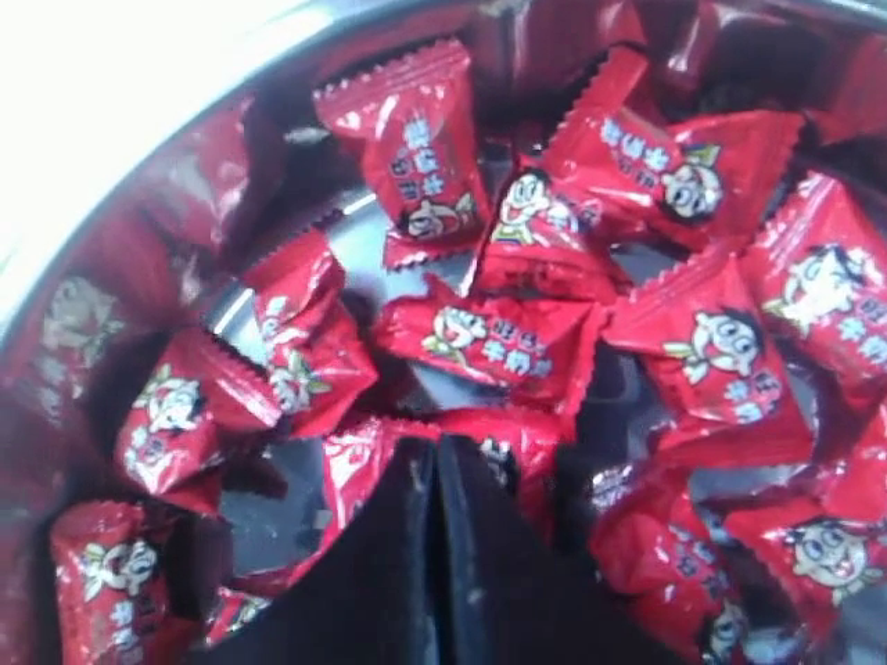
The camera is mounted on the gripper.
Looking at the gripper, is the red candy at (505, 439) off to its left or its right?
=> right
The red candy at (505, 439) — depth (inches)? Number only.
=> 4.9
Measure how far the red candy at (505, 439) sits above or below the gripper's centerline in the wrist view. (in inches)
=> 0.2 up
